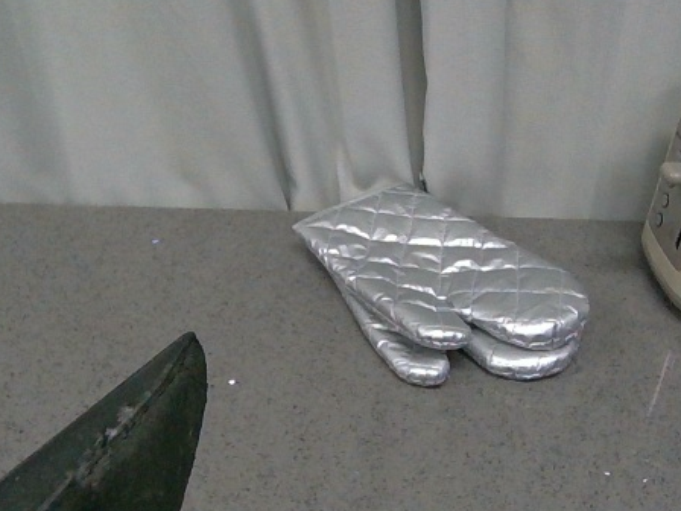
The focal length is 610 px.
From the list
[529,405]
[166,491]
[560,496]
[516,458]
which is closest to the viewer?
[166,491]

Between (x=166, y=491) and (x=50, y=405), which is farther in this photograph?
(x=50, y=405)

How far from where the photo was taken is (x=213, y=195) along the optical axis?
700 millimetres

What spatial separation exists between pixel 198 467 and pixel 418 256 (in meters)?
0.264

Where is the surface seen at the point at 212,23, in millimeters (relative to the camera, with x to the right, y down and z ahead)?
(-121, -220, 579)

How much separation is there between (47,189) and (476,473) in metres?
0.569

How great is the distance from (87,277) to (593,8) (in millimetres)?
542

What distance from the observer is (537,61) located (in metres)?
0.580

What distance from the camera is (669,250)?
0.520 meters

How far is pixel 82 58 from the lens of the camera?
2.037 feet

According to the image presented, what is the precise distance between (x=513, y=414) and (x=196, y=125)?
42.9 centimetres

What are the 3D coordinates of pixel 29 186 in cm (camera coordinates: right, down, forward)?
(-35.0, -7.9, 71.4)

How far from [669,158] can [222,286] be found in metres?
0.429

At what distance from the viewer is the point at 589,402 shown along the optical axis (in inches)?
17.83

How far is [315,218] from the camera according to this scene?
0.614 meters

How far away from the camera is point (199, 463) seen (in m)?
0.423

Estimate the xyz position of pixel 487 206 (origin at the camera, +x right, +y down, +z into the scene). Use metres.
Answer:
(0.166, -0.056, 0.675)

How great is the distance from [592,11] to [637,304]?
279 mm

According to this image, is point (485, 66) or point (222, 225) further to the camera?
point (222, 225)

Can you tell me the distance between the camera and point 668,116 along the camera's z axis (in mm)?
579

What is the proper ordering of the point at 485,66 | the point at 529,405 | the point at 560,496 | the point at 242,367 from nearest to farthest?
the point at 560,496, the point at 529,405, the point at 242,367, the point at 485,66

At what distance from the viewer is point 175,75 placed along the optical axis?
0.618 m

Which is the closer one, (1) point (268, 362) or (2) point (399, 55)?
(1) point (268, 362)
